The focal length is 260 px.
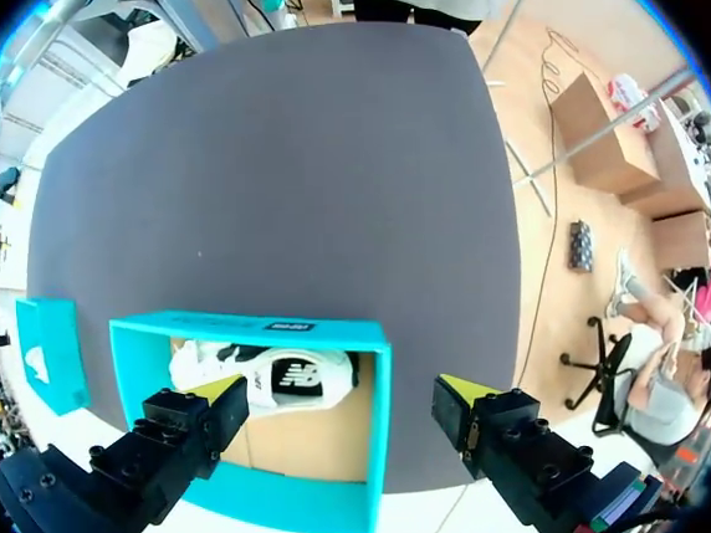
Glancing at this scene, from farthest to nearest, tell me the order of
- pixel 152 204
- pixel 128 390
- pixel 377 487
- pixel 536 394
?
1. pixel 536 394
2. pixel 152 204
3. pixel 128 390
4. pixel 377 487

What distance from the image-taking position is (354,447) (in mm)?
350

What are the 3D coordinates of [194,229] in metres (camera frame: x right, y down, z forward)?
(-0.272, -0.067, 0.384)

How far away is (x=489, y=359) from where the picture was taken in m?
0.36

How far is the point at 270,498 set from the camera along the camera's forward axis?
27.8cm

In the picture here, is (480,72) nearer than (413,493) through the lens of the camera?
No

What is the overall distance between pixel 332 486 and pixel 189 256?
0.46 m

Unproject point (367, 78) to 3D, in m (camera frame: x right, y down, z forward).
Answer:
(0.026, -0.346, 0.395)

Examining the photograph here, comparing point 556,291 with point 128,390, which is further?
point 556,291

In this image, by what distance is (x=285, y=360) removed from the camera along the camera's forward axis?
1.025 ft

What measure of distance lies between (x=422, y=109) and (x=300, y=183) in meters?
0.25

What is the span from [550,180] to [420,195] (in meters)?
1.29

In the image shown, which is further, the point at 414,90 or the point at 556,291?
the point at 556,291

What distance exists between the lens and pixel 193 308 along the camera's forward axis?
1.232 ft

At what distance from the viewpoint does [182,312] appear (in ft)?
1.19

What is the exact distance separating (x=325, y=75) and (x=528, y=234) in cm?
116.7

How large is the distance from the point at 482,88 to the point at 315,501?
2.611 feet

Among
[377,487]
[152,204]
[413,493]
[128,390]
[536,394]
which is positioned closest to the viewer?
[377,487]

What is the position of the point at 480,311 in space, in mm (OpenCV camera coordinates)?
(191, 66, 365)

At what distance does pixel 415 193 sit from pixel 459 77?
0.29 m

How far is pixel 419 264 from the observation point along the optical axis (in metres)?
0.37

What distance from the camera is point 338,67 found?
0.40m

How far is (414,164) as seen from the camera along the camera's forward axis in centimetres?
38.1
